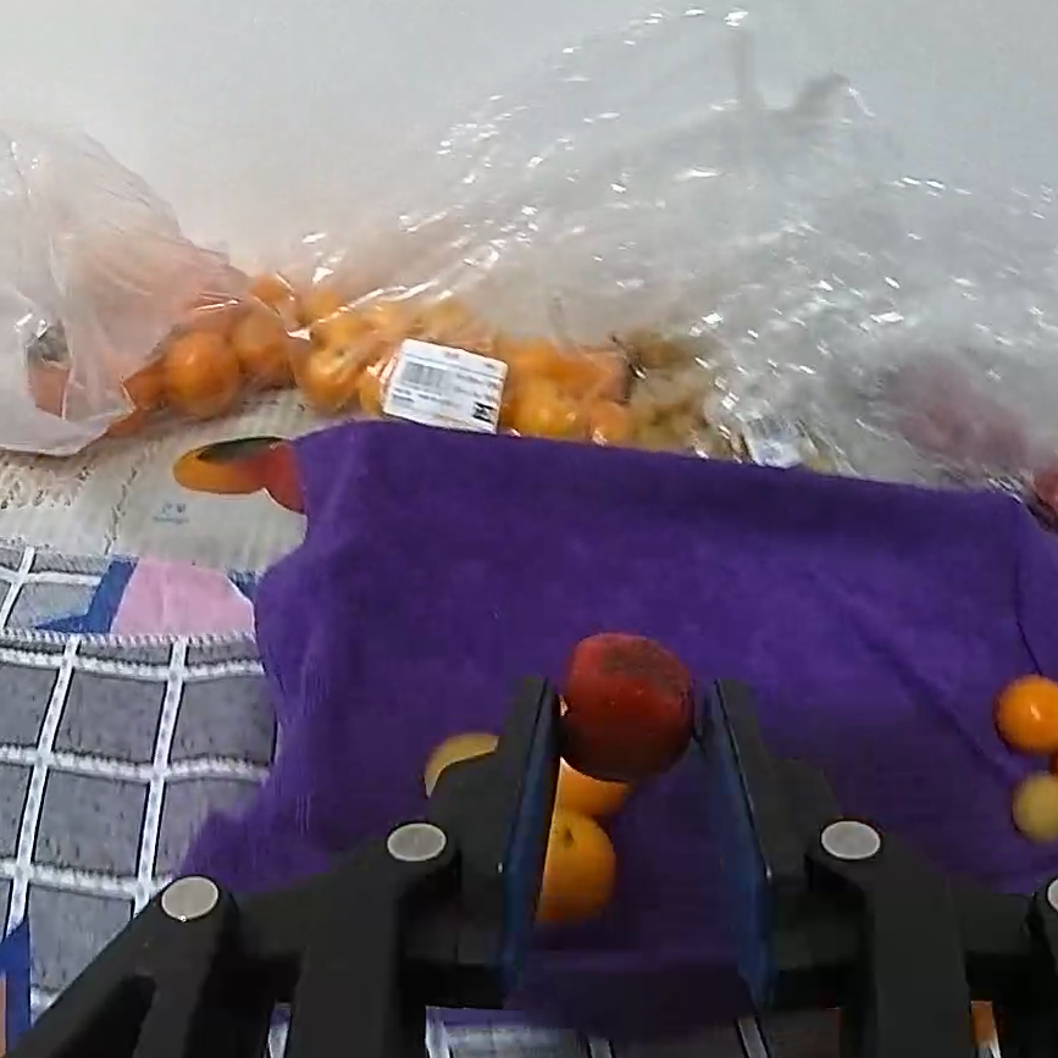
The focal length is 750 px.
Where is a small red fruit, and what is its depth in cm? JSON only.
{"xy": [630, 694], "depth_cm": 11.2}
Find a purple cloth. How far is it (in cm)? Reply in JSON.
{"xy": [874, 611], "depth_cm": 31.9}
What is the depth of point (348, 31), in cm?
30.5
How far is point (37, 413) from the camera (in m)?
0.217
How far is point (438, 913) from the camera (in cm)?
7.0
